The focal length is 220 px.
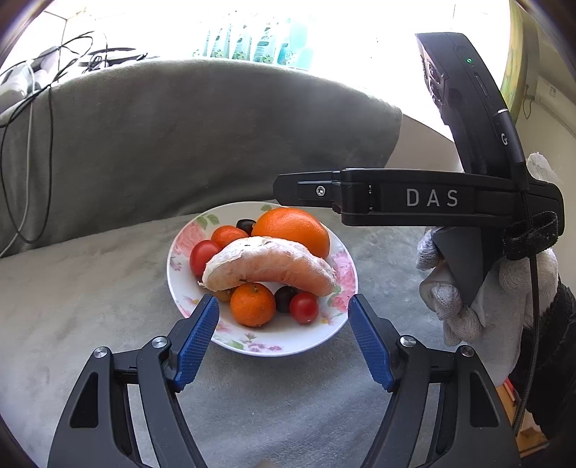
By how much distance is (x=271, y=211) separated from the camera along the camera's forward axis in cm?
21.1

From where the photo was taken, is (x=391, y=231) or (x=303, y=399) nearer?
(x=303, y=399)

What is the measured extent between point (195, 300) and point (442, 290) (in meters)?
0.18

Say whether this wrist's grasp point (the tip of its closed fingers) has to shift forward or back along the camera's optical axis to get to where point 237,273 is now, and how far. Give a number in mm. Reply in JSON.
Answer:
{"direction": "forward", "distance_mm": 35}

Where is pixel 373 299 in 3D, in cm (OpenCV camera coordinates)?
(10.1, 6.8, 22.8)

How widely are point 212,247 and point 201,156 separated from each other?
0.14 m

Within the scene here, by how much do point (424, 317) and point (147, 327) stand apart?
295mm

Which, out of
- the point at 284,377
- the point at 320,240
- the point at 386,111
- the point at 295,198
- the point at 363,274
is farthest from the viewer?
the point at 386,111

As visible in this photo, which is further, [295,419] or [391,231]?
[391,231]

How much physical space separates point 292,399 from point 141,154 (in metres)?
0.29

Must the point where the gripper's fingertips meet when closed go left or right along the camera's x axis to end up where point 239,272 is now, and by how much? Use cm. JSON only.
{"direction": "left", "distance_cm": 3.3}

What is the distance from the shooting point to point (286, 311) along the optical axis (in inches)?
7.43

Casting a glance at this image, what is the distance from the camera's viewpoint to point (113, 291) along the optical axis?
166mm

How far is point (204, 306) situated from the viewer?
10.3 centimetres

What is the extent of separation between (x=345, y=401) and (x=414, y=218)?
0.515 feet

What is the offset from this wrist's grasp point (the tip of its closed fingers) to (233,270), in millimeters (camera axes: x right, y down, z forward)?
(-38, -11, 32)

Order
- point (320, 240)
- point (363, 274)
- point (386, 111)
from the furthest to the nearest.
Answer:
point (386, 111)
point (363, 274)
point (320, 240)

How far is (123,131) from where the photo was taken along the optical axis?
0.17 m

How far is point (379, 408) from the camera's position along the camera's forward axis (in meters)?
0.13

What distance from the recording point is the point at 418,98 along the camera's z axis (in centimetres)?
129.1

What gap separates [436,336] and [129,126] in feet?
1.38

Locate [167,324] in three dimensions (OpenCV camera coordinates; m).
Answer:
(-0.101, 0.073, 0.162)

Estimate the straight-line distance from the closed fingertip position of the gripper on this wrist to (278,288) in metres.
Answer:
0.08

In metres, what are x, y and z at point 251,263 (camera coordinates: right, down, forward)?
(-0.024, 0.018, 0.160)

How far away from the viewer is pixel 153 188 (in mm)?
242

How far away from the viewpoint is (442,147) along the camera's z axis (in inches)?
21.64

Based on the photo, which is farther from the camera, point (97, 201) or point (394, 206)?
point (97, 201)
